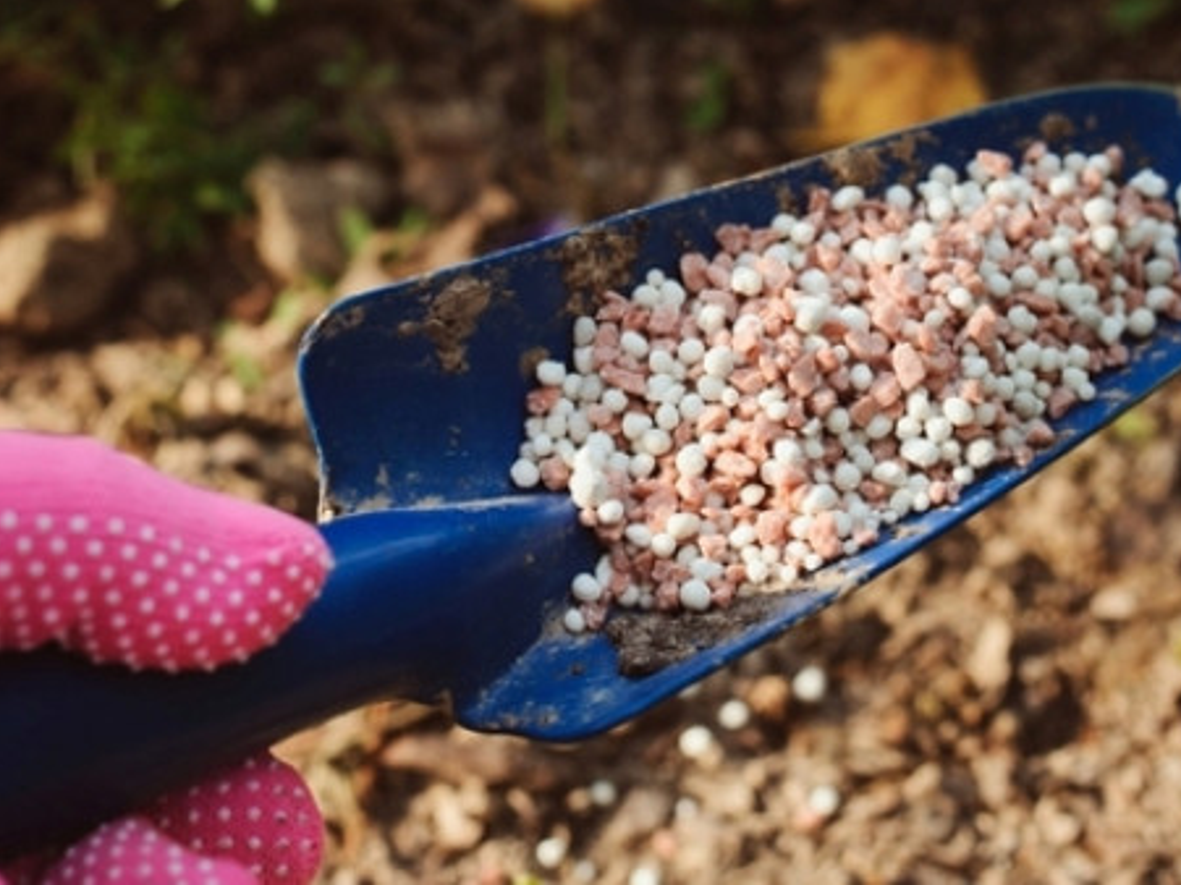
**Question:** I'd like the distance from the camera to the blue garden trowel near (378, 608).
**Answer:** 47.2 centimetres

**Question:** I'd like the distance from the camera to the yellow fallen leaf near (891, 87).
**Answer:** 62.9 centimetres

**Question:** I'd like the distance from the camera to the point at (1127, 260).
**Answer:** 53.0 centimetres

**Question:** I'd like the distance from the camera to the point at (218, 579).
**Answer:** 45.0 centimetres

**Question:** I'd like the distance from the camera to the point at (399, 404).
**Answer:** 51.2 centimetres

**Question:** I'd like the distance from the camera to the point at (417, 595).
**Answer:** 47.6 centimetres

